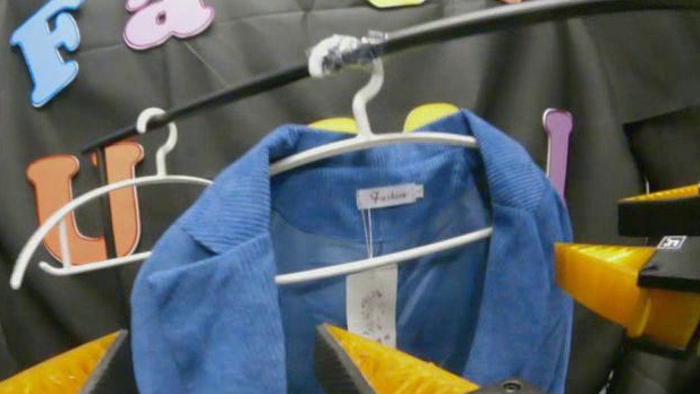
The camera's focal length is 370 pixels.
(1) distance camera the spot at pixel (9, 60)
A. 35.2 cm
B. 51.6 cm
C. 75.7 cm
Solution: B
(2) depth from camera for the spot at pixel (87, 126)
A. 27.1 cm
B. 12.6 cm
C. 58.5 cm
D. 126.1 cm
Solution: C
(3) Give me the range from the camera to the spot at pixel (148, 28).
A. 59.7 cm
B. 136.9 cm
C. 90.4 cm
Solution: A
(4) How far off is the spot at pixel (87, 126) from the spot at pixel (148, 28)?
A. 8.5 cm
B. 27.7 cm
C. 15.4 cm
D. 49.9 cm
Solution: B
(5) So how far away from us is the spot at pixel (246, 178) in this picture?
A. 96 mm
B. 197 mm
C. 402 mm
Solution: B
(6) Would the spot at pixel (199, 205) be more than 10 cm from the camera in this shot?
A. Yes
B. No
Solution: A
